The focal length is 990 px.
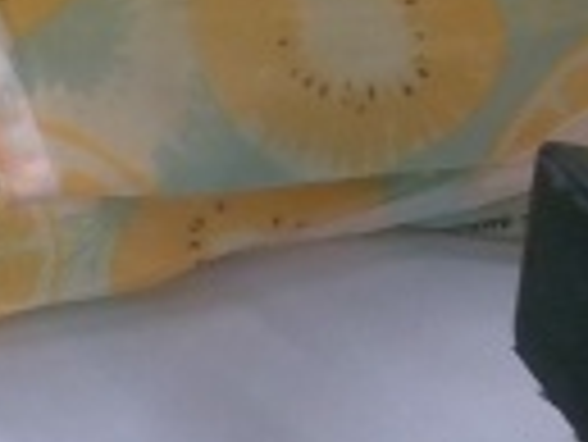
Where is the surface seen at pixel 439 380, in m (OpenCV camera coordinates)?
(0.024, 0.027, 0.177)

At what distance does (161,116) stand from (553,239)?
2.41 inches

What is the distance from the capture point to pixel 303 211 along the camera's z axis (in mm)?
171

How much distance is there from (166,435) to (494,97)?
78mm

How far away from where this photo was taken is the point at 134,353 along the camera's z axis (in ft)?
0.592

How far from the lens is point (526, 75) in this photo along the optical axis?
6.17 inches

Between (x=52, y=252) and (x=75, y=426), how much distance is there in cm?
3.0

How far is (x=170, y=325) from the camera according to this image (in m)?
0.184

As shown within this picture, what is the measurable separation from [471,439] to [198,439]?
45 millimetres

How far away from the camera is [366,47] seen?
14.7 cm

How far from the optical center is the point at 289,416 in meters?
0.173

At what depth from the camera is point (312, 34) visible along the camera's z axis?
14.5 centimetres

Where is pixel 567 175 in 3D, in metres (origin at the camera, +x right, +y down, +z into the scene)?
(0.025, -0.004, 0.098)

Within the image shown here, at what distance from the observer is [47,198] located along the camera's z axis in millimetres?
135

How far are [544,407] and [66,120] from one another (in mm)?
93

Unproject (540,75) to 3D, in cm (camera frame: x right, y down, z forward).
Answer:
(3.7, -2.3, 15.7)

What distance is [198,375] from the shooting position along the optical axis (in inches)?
7.01

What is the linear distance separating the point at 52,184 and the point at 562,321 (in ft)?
0.227
